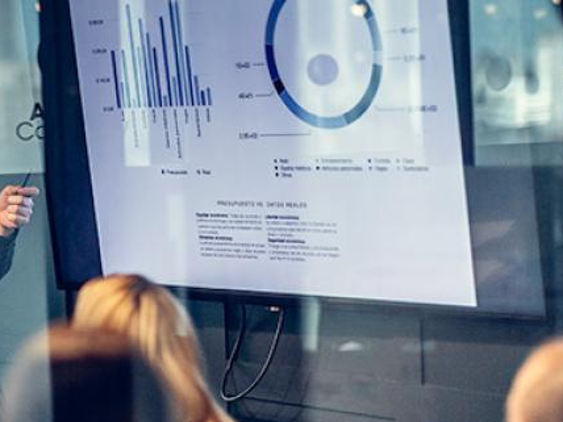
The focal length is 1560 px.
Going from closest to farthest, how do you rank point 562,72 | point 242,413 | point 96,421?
1. point 96,421
2. point 562,72
3. point 242,413

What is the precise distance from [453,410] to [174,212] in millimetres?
1066

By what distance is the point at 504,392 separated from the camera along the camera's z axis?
3.88 meters

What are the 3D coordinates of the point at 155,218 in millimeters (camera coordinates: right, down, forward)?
(-371, 23, 4618)

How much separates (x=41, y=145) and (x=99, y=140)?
31cm

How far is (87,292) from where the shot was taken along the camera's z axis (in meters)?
2.65

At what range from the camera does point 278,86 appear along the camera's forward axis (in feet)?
14.0

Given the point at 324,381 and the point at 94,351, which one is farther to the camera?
the point at 324,381

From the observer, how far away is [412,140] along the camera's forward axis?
4.02 m

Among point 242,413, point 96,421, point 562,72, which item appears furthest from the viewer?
point 242,413

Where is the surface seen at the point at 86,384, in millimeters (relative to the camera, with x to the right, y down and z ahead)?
(-281, 251, 2242)

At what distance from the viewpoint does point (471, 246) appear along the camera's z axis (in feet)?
12.9

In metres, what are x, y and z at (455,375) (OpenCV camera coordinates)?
(0.44, 0.41, 3.98)

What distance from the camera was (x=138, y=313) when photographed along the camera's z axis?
2.61m

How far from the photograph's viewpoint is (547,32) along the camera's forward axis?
3773 mm

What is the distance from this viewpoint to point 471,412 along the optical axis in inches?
155

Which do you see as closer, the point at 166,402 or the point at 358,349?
the point at 166,402

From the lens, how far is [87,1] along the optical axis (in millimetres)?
4721

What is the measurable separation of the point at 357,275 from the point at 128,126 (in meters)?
0.92

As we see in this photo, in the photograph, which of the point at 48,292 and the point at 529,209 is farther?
the point at 48,292

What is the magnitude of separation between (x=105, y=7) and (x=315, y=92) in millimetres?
827

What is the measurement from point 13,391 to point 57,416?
0.53m

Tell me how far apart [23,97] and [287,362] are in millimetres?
1332
